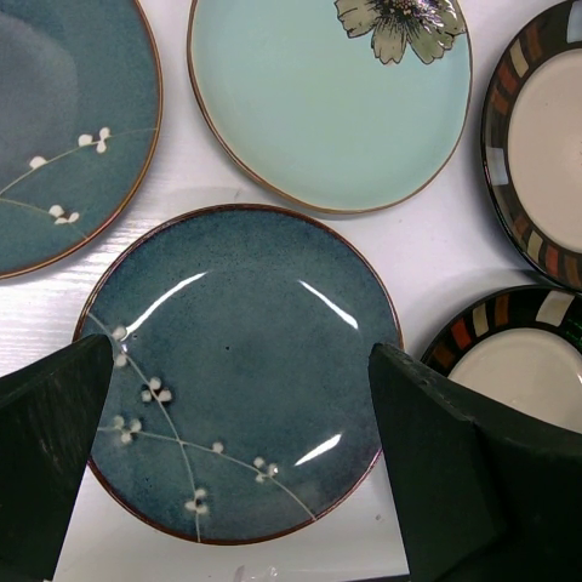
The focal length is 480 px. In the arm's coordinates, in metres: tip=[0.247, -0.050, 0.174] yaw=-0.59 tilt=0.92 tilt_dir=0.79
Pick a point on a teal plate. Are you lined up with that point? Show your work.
Teal plate: pixel (334, 100)
Where the gripper would land, going straight down: (186, 325)
Offset right in the image ≈ 0.096 m
Offset up in the image ≈ 0.151 m
Image right, in the arm's axes = (cos(yaw), sin(yaw)) = (cos(-0.59), sin(-0.59)) = (0.831, -0.556)
Image up, in the arm's axes = (-sin(yaw), cos(yaw)) = (0.556, 0.831)
Move = offset right × image right + offset up × image up = 0.096 × (0.831, -0.556) + 0.151 × (0.556, 0.831) = (0.164, 0.072) m
New position = tip + move = (0.247, -0.050) + (0.164, 0.072) = (0.411, 0.022) m
Distance to move = √(0.164² + 0.072²) = 0.179 m
Lined up (within 0.02 m)? 0.179 ≥ 0.02, so no
